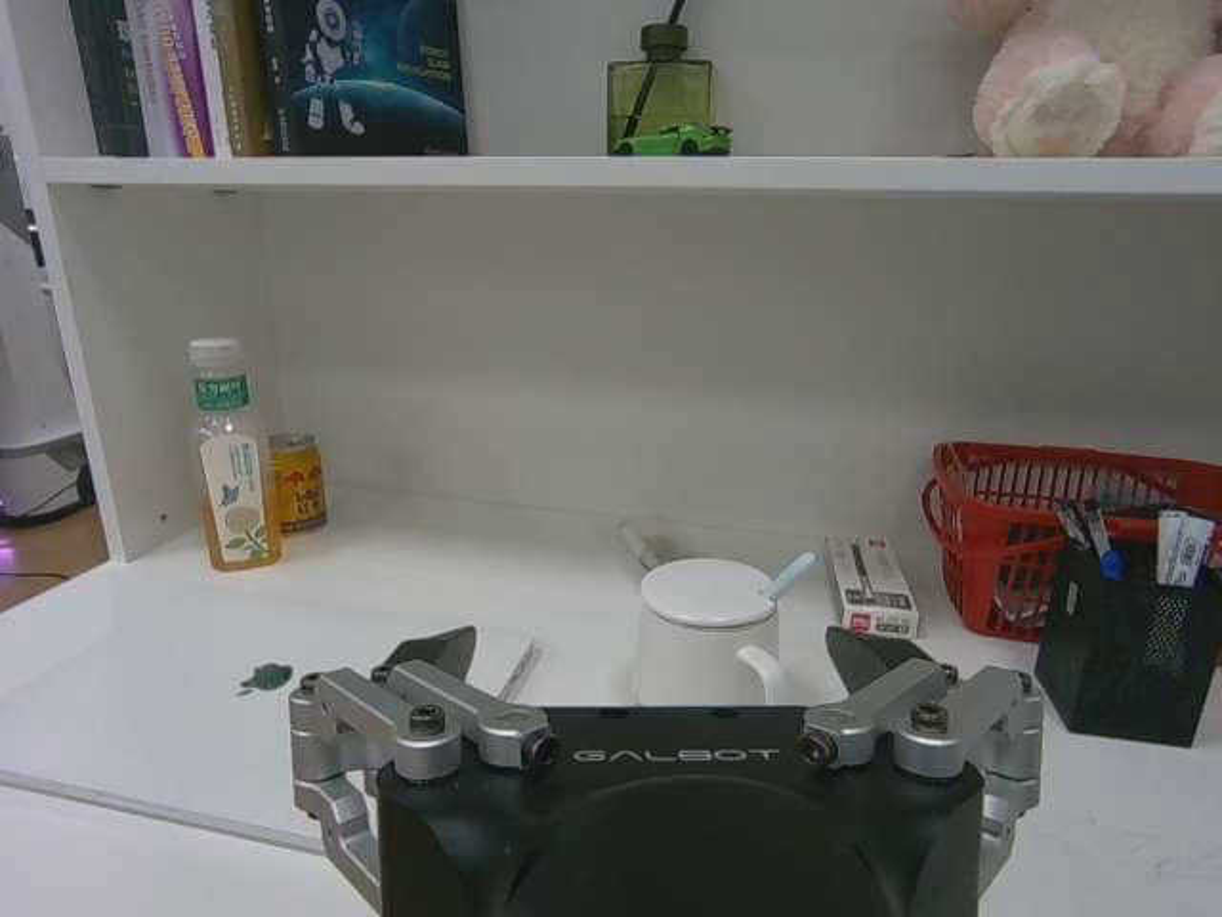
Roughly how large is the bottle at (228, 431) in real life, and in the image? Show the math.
Real size ≈ 20.2 cm
Edges: (215, 338), (248, 567)
Size in the image = √((248 − 215)² + (567 − 338)²) = 231 px
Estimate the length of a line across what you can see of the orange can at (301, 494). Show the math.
Real size ≈ 9.5 cm
Edges: (292, 434), (306, 528)
Size in the image = √((306 − 292)² + (528 − 434)²) = 95 px
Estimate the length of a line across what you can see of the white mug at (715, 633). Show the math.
Real size ≈ 8.0 cm
Edges: (640, 633), (778, 633)
Size in the image = 778 − 640 = 138 px
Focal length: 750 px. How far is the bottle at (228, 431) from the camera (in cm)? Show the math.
Distance from the camera = focal length × real size ÷ size in the image = 750 × 20.2 ÷ 231 = 65.6 cm
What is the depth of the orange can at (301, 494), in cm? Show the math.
Distance from the camera = focal length × real size ÷ size in the image = 750 × 9.5 ÷ 95 = 75.0 cm
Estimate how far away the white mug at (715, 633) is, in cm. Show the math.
Distance from the camera = focal length × real size ÷ size in the image = 750 × 8.0 ÷ 138 = 43.5 cm
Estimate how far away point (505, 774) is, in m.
0.128
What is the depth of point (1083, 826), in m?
0.405
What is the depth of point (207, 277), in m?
0.742
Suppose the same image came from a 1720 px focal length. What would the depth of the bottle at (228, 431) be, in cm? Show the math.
Distance from the camera = focal length × real size ÷ size in the image = 1720 × 20.2 ÷ 231 = 150.4 cm
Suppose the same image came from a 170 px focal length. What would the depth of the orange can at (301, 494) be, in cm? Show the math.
Distance from the camera = focal length × real size ÷ size in the image = 170 × 9.5 ÷ 95 = 17.0 cm
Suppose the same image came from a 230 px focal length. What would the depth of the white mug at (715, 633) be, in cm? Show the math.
Distance from the camera = focal length × real size ÷ size in the image = 230 × 8.0 ÷ 138 = 13.3 cm
